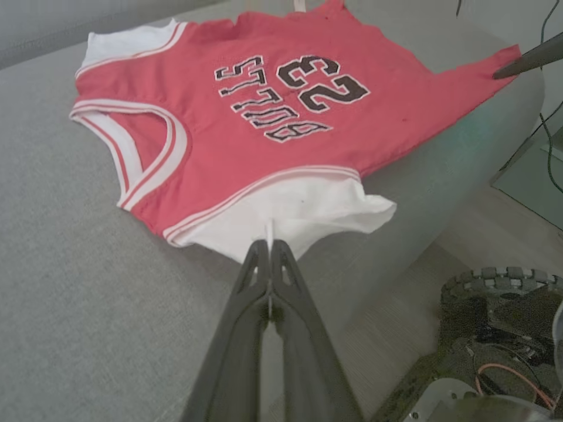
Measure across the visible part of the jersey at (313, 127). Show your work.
Real size ≈ 36.0 cm
Opposite edges: (112, 154), (476, 106)
Apparent size = sqrt((476 - 112)^2 + (154 - 106)^2) = 367 px
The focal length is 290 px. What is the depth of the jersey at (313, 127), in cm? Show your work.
Depth = focal length * real size / apparent size = 290 * 36.0 / 367 = 28.4 cm
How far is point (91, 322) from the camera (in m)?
0.196
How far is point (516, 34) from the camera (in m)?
0.738
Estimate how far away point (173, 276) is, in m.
0.218
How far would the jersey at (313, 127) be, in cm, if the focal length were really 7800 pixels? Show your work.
Depth = focal length * real size / apparent size = 7800 * 36.0 / 367 = 765.1 cm
